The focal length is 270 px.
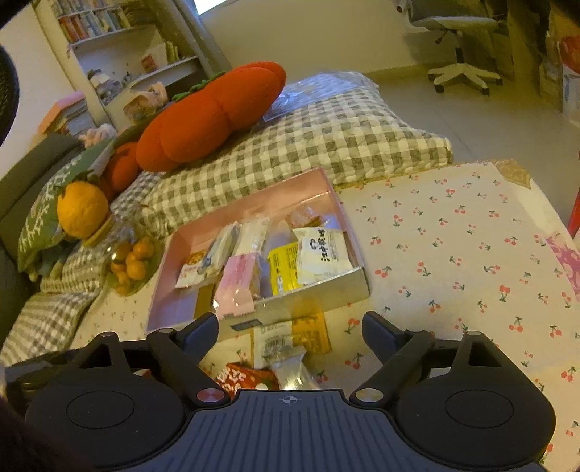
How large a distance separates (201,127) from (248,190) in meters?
0.141

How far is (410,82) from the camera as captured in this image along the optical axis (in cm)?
158.3

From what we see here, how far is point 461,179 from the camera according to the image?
311 mm

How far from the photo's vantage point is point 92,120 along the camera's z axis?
0.976 meters

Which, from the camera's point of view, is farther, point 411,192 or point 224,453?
point 411,192

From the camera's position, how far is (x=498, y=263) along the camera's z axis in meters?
0.214

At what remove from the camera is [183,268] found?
0.379 metres

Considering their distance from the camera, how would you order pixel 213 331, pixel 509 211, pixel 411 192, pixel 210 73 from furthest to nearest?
pixel 210 73 → pixel 411 192 → pixel 509 211 → pixel 213 331

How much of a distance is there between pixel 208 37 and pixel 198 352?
2.306 metres

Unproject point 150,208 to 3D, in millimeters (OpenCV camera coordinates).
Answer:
(-284, -85, 490)

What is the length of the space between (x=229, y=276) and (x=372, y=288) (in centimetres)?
14.5

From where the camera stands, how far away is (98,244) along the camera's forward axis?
377 millimetres

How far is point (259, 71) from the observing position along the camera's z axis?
1.398 ft

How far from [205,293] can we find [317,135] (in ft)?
0.947

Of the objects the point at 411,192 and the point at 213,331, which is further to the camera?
the point at 411,192

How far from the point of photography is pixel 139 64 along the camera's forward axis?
1.517 meters

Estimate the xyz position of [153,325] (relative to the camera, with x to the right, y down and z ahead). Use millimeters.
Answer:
(-166, 90, 287)

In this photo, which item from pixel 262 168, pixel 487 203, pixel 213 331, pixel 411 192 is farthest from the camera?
pixel 262 168

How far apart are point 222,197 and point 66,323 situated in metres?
0.405

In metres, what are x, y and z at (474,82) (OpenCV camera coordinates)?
(1.148, -1.048, 1.151)

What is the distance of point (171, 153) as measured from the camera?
0.439 m

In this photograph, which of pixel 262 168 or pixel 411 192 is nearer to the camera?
pixel 411 192

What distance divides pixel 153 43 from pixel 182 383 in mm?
2585
